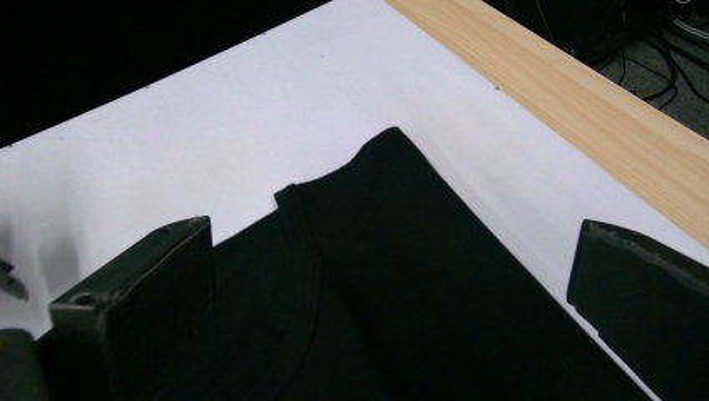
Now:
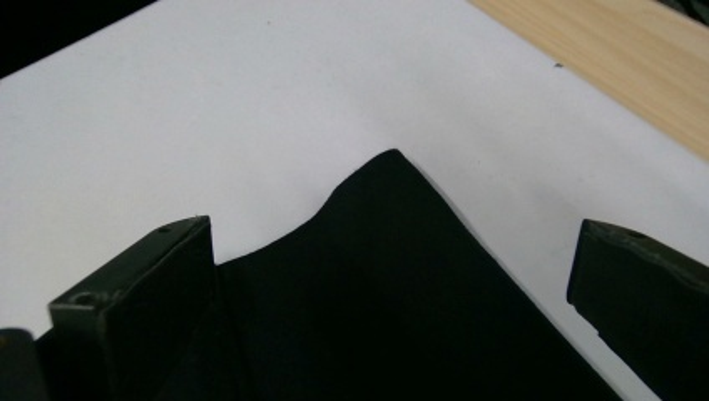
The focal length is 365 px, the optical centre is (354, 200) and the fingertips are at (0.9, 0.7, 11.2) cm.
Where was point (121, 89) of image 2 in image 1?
[228, 92]
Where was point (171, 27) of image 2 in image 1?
[259, 56]
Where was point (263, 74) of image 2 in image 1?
[318, 86]
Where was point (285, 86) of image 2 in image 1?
[332, 94]
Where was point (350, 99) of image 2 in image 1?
[371, 102]
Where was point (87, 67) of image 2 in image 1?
[206, 78]
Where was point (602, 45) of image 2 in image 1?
[533, 79]
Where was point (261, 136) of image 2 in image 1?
[316, 122]
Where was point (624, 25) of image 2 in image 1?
[547, 68]
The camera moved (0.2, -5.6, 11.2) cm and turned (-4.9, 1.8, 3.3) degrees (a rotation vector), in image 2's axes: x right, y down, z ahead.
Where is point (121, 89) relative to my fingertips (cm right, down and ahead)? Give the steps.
In image 1: (228, 92)
Lens distortion: small
Corrected for the turn = (228, 92) rotated by (4.9, -1.8, -3.3) degrees = (204, 64)
Shift in x = 204 − 121 = 83 px
Pixels from centre = 204 − 354 = -150 px
Depth = (focal length × move right − pixels from centre × move ahead) ÷ shift = (365 × 0.2 − (-150) × 11.2) ÷ 83 = (73 − (-1680)) ÷ 83 = 1753 ÷ 83 = 21.1 cm
Right of the camera ≈ -13.6 cm
Down from the camera ≈ -6.5 cm
Offset = (right, down, depth) − fingertips = (-13.6, -6.5, 21.1) − (0.9, 0.7, 11.2) = (-14.5, -7.2, 9.9) cm
Between the fingers? no
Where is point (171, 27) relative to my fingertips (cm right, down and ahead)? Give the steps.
In image 1: (259, 56)
Lens distortion: small
Corrected for the turn = (259, 56) rotated by (4.9, -1.8, -3.3) degrees = (233, 23)
Shift in x = 233 − 171 = 62 px
Pixels from centre = 233 − 354 = -121 px
Depth = (focal length × move right − pixels from centre × move ahead) ÷ shift = (365 × 0.2 − (-121) × 11.2) ÷ 62 = (73 − (-1355.2)) ÷ 62 = 1428.2 ÷ 62 = 23.0 cm
Right of the camera ≈ -11.6 cm
Down from the camera ≈ -11.1 cm
Offset = (right, down, depth) − fingertips = (-11.6, -11.1, 23.0) − (0.9, 0.7, 11.2) = (-12.5, -11.8, 11.8) cm
Between the fingers? no
